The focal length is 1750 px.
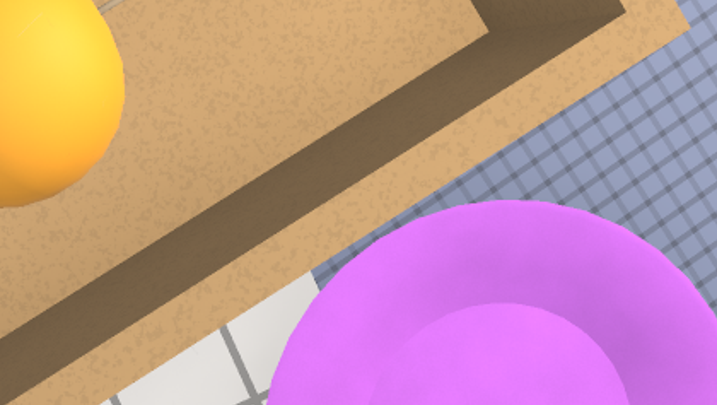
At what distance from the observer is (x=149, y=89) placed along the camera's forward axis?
63.4 cm

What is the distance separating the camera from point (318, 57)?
0.643m

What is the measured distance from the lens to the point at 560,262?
64.9 centimetres

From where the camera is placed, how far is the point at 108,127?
0.547m

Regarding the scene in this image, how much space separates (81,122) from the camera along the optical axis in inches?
20.95
